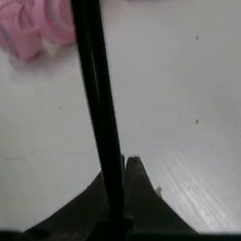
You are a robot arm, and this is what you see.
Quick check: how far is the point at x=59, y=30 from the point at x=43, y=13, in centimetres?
3.5 cm
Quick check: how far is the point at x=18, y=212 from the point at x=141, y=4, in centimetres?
33.8 cm
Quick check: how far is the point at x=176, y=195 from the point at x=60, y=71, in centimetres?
26.4 cm
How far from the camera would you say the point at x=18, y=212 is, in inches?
17.3 in
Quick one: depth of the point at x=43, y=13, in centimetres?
50.2 cm
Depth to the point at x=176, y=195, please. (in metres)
0.377 m
